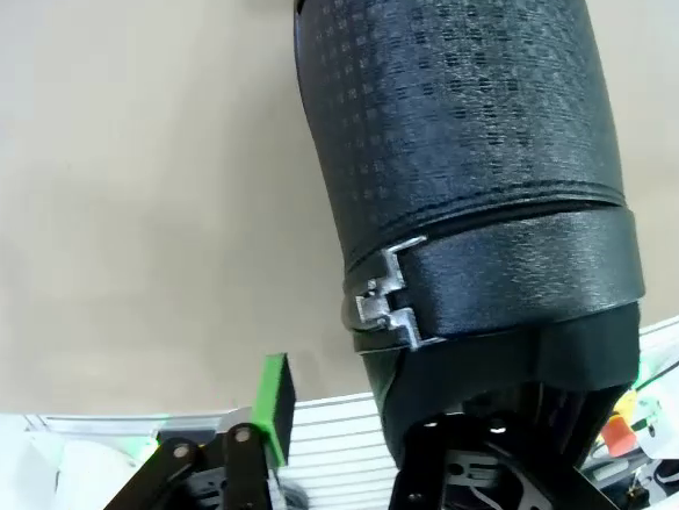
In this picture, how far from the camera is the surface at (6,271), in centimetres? about 16.5 centimetres
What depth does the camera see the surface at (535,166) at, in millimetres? about 78 millimetres
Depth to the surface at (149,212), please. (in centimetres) about 15.6 centimetres
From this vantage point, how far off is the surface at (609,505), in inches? about 2.6 inches
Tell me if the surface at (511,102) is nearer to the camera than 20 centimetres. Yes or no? yes
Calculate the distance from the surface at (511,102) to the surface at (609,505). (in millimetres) about 90 millimetres
